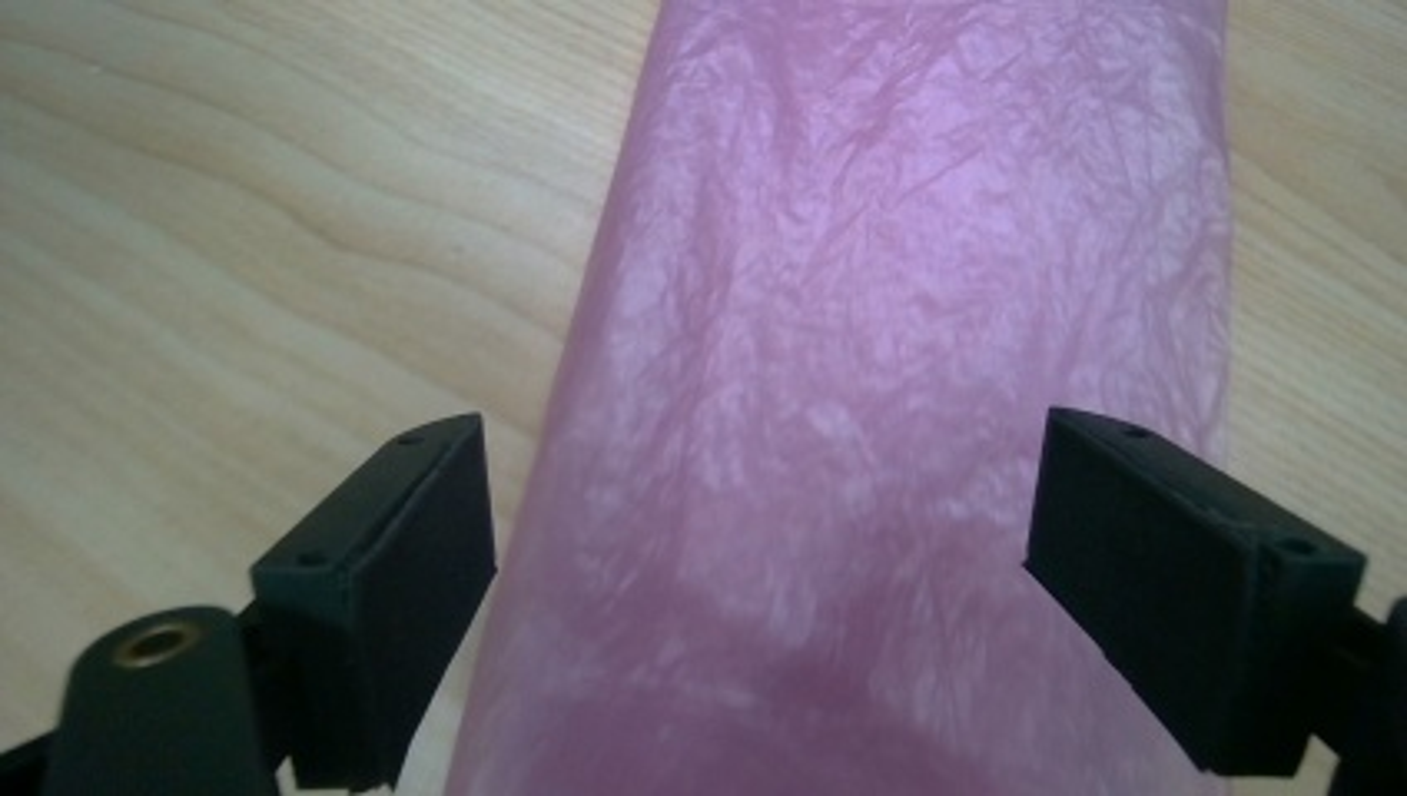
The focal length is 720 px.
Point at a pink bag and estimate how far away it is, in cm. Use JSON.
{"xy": [897, 383], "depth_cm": 12.0}
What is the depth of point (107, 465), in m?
0.131
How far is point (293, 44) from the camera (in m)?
0.160
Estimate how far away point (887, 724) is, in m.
0.097
